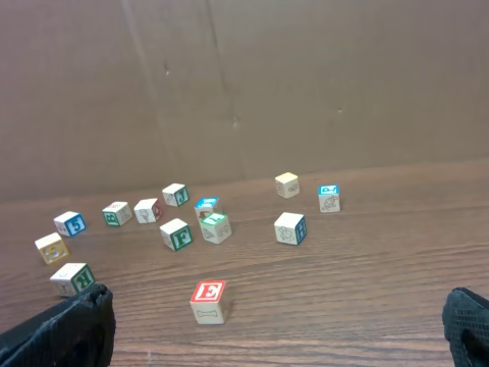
[request] hey, quick one: which side does the pale wooden cube at pixel (72, 278) need to scoot toward to be centred horizontally in the picture?
[reply] Right.
[request] Do you think the green-faced cube at pixel (174, 229) is too wide for the gripper fingers if they open to 2 cm?
[reply] Yes.
[request] With the green-faced cube at pixel (174, 229) as the reference, is the pale wooden cube at pixel (72, 278) to its left or right in the image?
[reply] Left.
